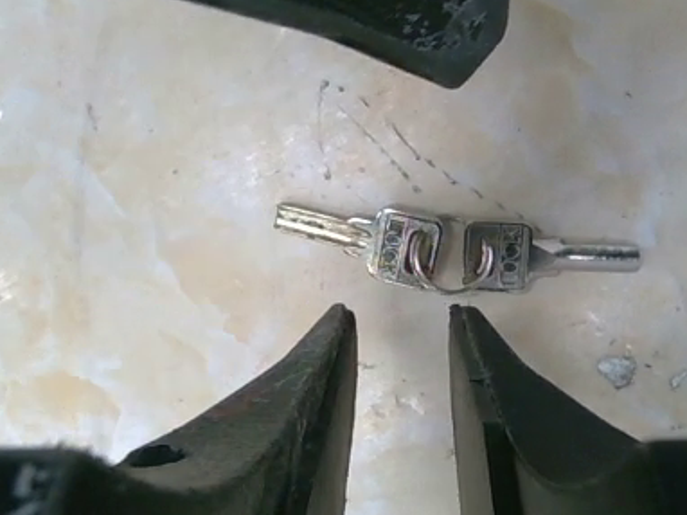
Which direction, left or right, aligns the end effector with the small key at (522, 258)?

That's right.

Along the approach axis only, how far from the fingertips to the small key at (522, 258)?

20 millimeters more.

